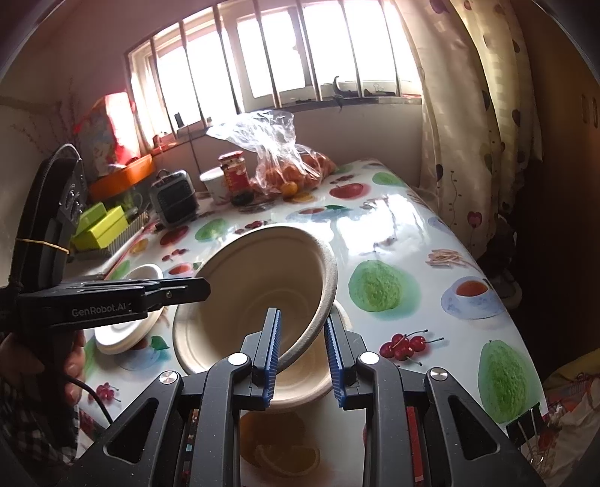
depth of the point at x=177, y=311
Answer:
6.4 in
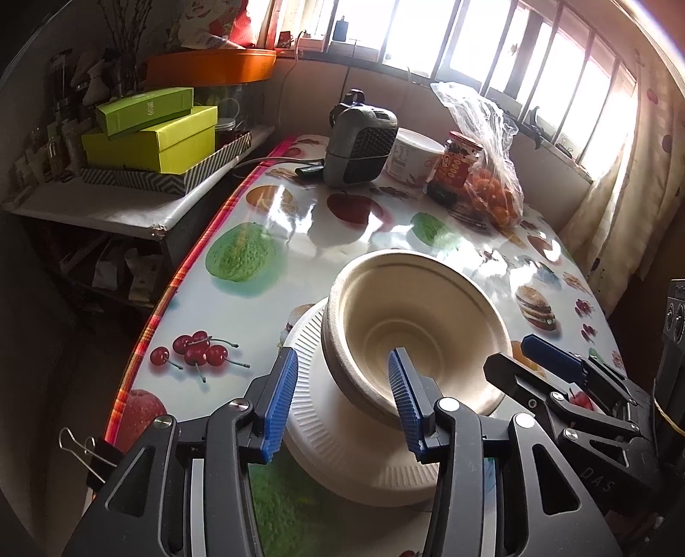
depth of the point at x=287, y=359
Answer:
4.3 in
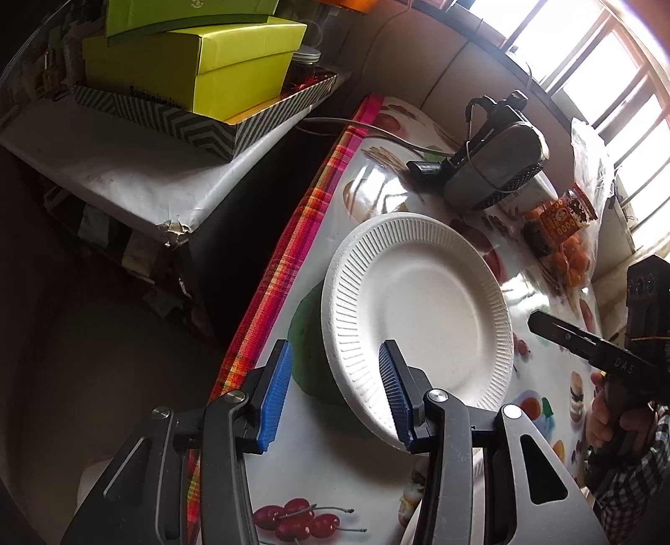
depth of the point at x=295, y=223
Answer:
7.0 in
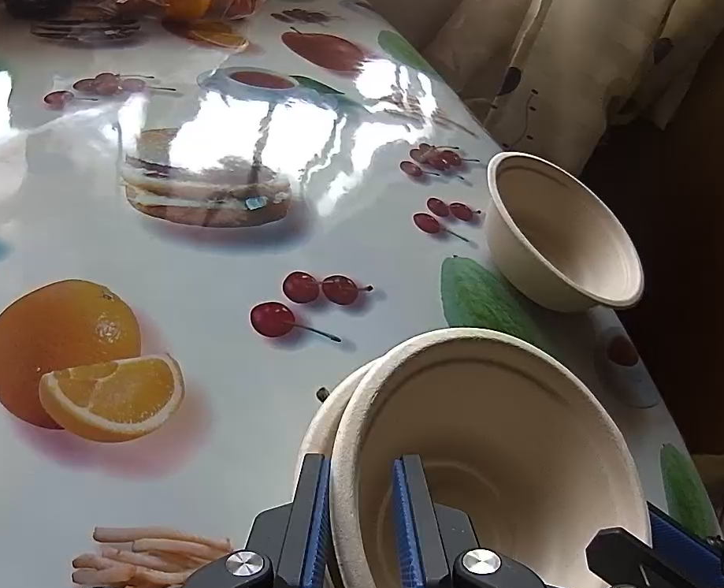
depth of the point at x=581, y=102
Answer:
21.2 in
